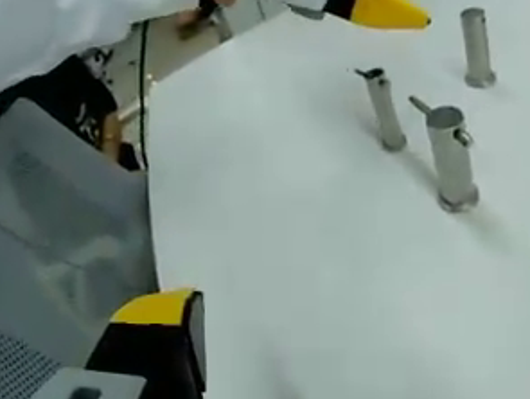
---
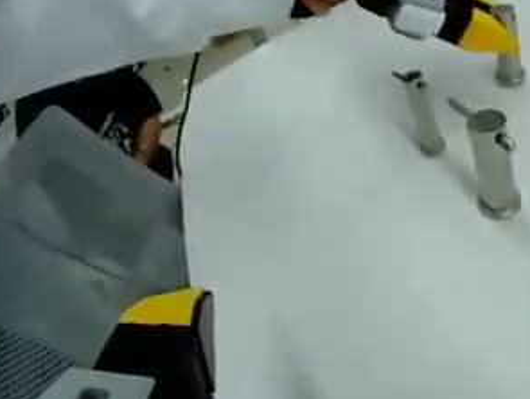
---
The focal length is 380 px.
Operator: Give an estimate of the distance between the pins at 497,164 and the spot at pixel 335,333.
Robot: About 12.4 cm
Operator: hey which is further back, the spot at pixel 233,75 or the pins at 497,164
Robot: The spot at pixel 233,75
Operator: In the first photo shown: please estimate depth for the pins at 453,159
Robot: About 17.6 cm
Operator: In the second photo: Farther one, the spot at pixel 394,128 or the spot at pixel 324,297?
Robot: The spot at pixel 394,128
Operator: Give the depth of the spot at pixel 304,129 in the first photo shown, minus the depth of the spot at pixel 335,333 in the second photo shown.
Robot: 12.9 cm
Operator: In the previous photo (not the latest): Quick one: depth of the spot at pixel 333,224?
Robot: About 24.4 cm
